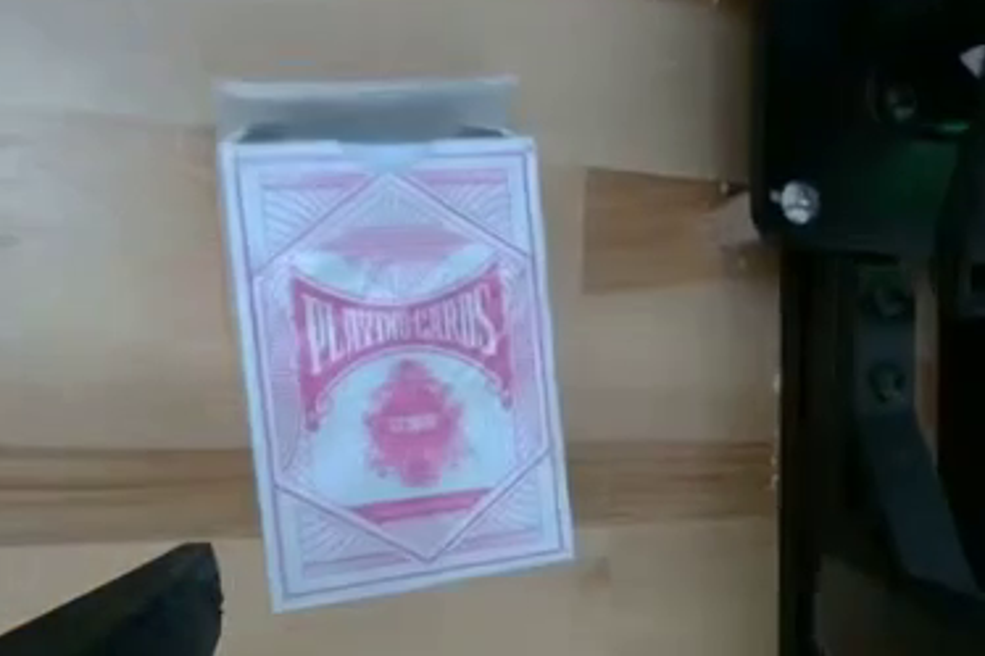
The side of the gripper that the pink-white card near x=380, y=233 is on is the left.
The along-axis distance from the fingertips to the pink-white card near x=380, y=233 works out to 4 inches.
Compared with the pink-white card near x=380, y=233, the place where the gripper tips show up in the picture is lower.
